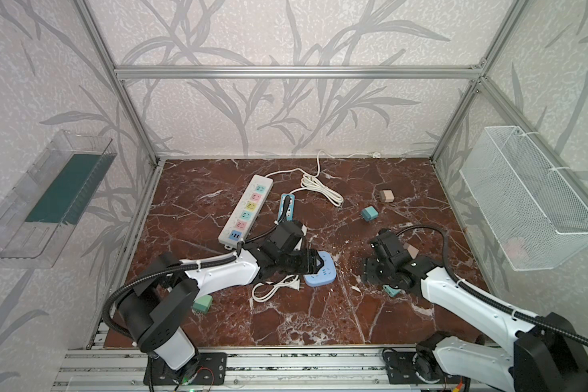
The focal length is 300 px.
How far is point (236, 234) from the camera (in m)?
0.983
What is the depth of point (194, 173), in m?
1.206
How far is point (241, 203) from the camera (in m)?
1.070
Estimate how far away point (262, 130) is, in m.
1.194
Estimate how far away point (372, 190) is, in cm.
114.4
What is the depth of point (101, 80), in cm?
93.6
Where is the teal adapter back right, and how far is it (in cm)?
(369, 213), 104.2 cm
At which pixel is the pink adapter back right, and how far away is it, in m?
(386, 195), 1.090 m
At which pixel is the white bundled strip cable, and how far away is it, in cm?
(310, 182), 112.3 cm
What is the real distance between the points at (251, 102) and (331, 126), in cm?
32.9
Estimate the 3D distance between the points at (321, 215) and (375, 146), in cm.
42.5
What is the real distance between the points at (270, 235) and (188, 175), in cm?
62.9
